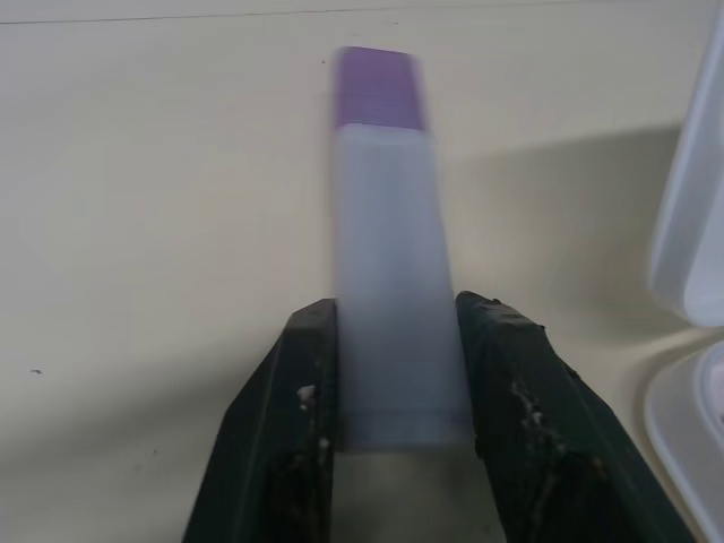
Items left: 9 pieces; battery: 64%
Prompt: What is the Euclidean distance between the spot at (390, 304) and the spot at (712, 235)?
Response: roughly 0.060 m

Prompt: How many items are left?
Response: There are 9 pieces left.

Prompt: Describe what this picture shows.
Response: Two dark gripper fingers are on either side of a flat, pale strip with a purple end, above a light surface with white plastic containers at the right.

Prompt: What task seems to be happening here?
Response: Handling a flat, purple-ended object

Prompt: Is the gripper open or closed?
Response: Partly open, around an object

